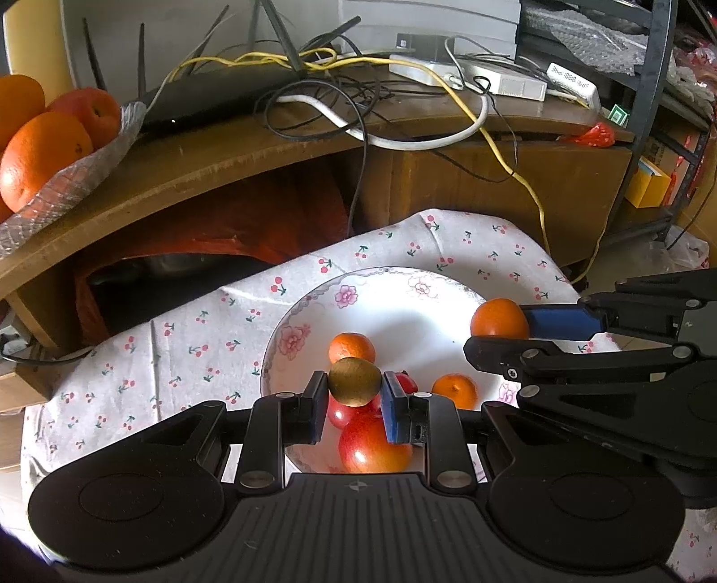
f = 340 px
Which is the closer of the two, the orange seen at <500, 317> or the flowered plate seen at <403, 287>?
orange
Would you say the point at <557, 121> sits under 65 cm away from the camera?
yes
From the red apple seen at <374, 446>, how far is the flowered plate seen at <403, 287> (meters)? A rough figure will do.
0.14
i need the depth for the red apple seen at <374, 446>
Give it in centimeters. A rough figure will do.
17
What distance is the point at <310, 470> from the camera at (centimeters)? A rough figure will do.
18
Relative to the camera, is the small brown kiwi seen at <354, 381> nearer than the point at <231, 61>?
yes
